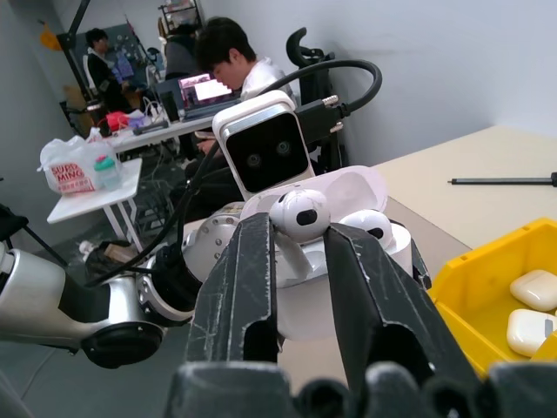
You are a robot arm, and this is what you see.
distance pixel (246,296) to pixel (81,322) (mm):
277
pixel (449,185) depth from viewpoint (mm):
618
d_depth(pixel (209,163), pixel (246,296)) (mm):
170
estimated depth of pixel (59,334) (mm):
270
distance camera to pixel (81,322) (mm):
280
